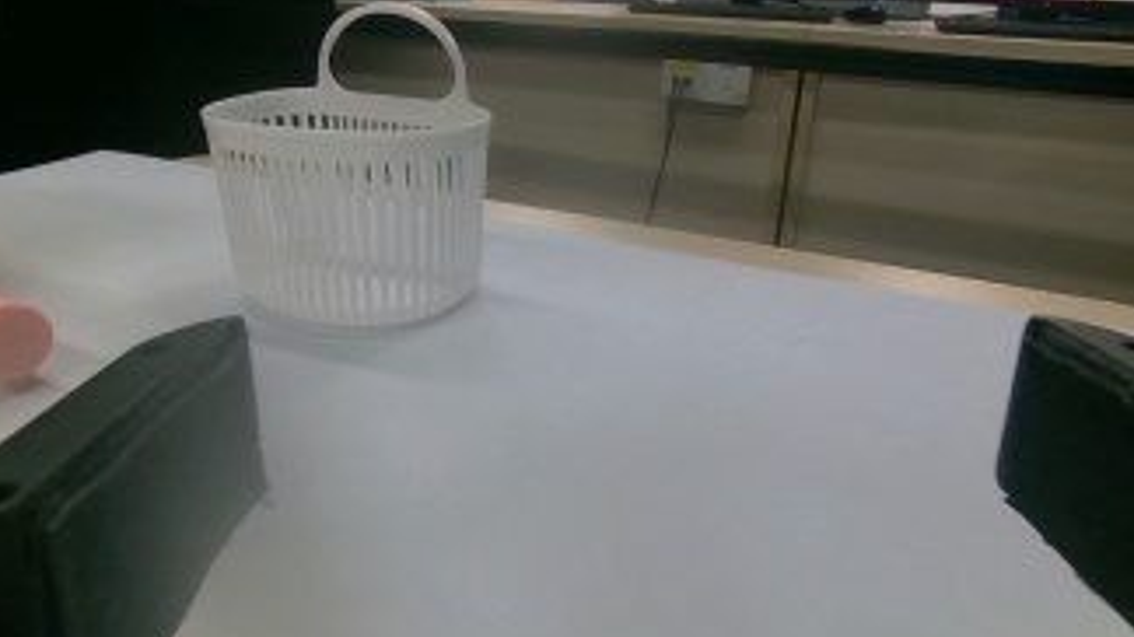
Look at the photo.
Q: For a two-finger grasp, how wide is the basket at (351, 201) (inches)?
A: 5.0 inches
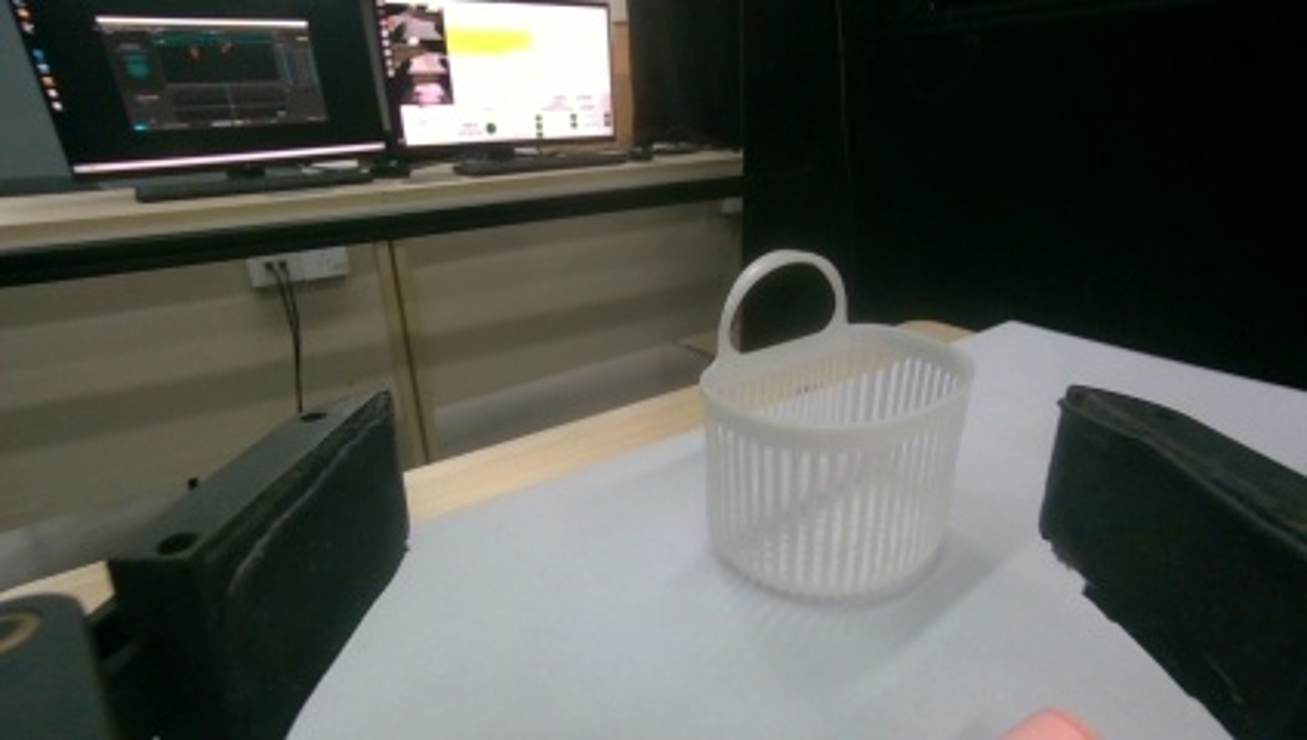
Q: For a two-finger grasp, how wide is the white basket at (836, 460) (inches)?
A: 4.5 inches
